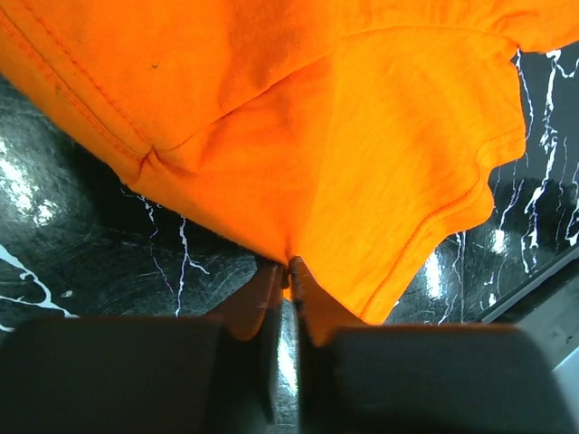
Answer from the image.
So which is further, point (563, 291) or point (338, 108)? -> point (563, 291)
Point (260, 83) from point (563, 291), distance in inches? Digits only. -> 13.8
Depth estimate for point (365, 295), please. [inches] Digits only. -> 7.4
Which would the camera see as farther away: point (279, 152) or point (331, 195)? -> point (331, 195)
Is point (260, 83) in excess of 8 inches from the lens? -> No.
